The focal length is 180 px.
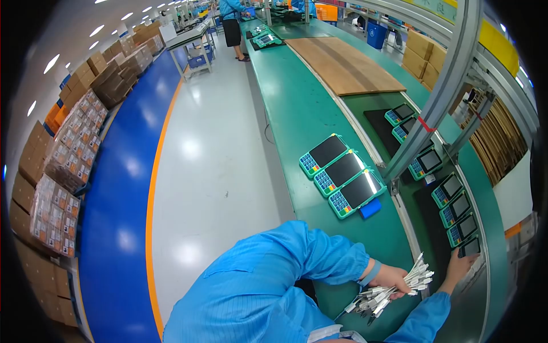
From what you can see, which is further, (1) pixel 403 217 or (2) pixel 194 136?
(2) pixel 194 136

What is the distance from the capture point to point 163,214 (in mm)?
1252

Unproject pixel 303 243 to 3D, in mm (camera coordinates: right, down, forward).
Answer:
(56, 147, 333)

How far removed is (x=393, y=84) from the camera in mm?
707

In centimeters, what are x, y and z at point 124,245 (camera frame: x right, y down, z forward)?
(-154.3, 75.2, 116.4)

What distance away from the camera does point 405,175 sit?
46.8cm

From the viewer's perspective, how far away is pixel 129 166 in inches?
66.17

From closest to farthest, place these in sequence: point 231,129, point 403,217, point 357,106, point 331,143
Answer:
point 403,217, point 357,106, point 331,143, point 231,129

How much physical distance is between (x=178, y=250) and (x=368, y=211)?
126.1 cm

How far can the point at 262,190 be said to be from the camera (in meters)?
1.332

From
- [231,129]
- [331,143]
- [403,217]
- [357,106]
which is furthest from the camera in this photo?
[231,129]

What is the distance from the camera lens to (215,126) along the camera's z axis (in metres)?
1.723

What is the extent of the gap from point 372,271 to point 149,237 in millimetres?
1613

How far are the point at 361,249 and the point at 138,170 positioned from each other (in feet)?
7.523

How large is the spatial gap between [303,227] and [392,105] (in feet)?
2.350

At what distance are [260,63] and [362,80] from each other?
62.3cm

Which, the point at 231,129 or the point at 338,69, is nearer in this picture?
the point at 338,69

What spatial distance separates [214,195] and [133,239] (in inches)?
38.48

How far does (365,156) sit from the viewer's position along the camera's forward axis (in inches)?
20.66

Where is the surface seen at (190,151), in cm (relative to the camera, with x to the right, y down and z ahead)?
(-85.0, -19.1, 160.7)

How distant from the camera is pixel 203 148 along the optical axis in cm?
161.2

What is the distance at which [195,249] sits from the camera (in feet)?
3.522

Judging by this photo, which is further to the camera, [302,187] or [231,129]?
[231,129]
